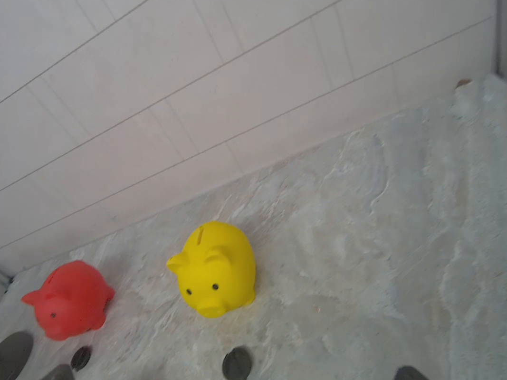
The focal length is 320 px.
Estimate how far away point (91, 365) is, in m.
0.498
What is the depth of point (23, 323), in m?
0.666
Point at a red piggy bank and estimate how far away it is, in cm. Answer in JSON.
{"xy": [71, 299], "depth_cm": 50.5}
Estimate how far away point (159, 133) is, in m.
0.608
